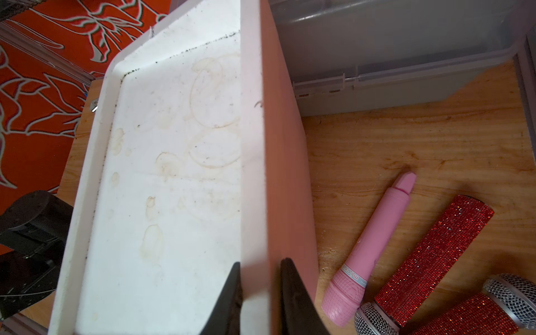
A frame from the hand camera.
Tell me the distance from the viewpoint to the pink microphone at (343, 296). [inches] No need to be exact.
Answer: around 10 in
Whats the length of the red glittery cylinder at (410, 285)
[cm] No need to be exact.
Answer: around 18 cm
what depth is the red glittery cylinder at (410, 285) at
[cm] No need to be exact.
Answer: around 25 cm
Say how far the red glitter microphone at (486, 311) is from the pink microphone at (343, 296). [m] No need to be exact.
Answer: around 0.16 m
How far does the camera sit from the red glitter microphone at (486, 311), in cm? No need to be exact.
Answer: around 22 cm
